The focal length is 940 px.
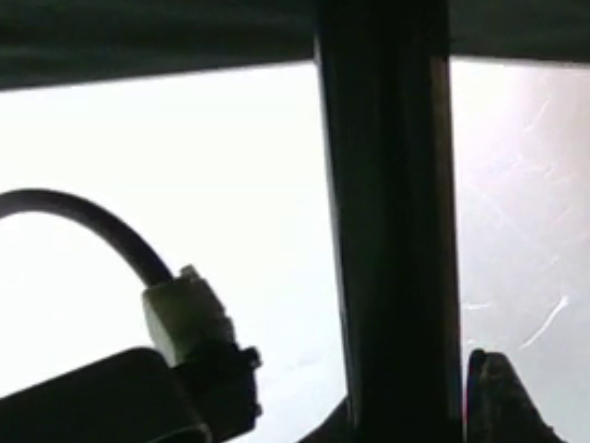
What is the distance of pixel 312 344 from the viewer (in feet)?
2.607

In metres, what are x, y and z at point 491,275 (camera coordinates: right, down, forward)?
(0.170, 0.047, 0.793)

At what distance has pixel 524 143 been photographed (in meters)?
0.780

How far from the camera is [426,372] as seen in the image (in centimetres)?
9.7

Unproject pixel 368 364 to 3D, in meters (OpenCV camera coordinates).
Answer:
(0.008, 0.015, 0.098)

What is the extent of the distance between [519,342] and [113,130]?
377 millimetres

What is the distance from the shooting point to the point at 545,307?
796 millimetres

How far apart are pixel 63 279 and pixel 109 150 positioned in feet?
0.348

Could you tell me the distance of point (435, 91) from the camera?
8.9 centimetres

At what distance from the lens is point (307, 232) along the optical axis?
2.579 feet

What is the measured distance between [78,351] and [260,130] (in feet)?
0.726

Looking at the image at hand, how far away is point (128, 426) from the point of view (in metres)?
0.199

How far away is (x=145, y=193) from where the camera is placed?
0.781m

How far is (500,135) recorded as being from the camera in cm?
78.0

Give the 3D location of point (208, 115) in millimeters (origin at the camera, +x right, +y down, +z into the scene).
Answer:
(-64, -83, 776)
